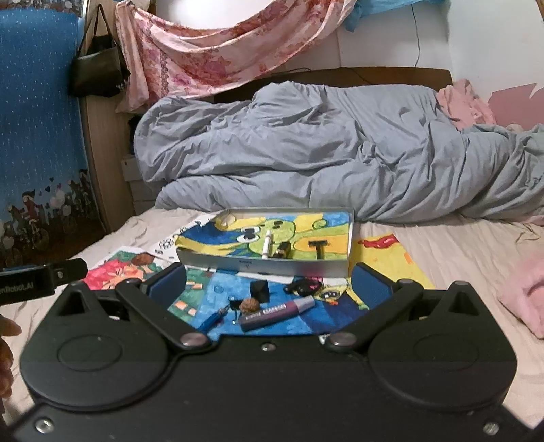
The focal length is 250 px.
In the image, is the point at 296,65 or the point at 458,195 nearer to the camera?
the point at 458,195

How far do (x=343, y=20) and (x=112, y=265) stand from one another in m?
1.49

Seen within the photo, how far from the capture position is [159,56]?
3.929 feet

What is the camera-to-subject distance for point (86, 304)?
63 mm

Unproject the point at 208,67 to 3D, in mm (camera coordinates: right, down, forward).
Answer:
(-339, -771, 1217)

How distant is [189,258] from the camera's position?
19.58 inches

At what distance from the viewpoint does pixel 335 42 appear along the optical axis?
1.23 meters

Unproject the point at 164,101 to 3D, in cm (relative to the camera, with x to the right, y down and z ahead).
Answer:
(-45.6, -45.5, 96.2)

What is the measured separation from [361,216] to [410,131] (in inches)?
10.84

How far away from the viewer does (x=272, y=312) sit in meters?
0.33

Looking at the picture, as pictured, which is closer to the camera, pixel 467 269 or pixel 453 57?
pixel 467 269

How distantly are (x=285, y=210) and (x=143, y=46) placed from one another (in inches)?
53.07

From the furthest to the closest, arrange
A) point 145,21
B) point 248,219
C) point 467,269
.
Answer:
point 145,21, point 248,219, point 467,269

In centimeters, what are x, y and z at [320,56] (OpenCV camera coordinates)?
(29.5, -88.1, 127.2)

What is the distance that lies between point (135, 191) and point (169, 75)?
2.326 ft

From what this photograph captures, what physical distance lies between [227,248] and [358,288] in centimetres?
46.5

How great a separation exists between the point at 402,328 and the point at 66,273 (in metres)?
0.23

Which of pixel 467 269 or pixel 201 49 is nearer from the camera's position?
pixel 467 269

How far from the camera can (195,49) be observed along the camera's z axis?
3.696 feet

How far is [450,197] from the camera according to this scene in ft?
1.53

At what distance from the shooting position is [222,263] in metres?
0.47

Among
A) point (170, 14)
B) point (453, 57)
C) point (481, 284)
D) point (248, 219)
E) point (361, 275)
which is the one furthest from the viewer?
point (170, 14)

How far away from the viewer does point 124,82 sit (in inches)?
41.30
